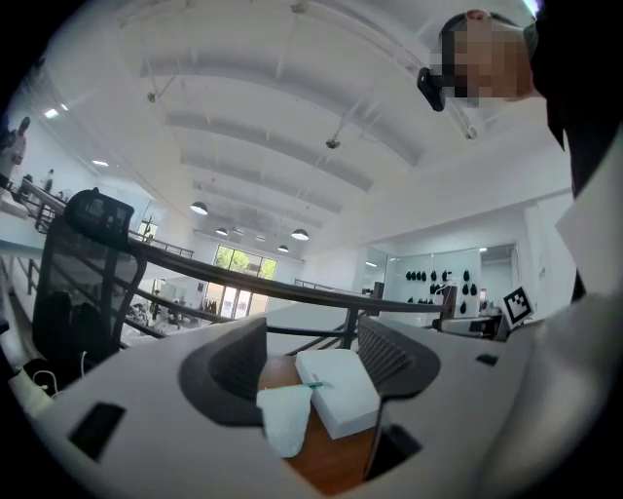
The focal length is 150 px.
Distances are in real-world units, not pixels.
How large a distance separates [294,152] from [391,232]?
2766 mm

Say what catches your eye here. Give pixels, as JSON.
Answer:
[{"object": "pouch", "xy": [285, 418]}]

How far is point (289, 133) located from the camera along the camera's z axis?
2.596 metres

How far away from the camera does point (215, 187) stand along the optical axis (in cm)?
466.8

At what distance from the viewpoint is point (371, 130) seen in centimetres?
198.2

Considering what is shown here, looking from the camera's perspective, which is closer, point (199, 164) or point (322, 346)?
point (322, 346)

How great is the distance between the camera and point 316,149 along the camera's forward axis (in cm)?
291.7

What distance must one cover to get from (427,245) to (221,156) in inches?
245.75

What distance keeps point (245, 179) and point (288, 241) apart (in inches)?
125.28

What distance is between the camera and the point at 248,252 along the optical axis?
594.5 cm

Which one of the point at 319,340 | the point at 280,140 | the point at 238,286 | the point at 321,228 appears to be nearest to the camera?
the point at 238,286

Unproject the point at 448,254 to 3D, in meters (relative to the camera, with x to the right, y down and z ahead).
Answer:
(3.516, 0.211, 2.965)

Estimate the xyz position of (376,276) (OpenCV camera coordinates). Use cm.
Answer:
(206.6, 95.2, 442.7)

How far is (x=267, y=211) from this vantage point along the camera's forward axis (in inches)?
208.16

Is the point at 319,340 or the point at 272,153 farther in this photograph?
the point at 272,153

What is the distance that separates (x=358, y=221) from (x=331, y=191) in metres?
1.257

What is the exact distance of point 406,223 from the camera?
2409 millimetres

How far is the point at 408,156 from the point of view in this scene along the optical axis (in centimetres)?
224.2
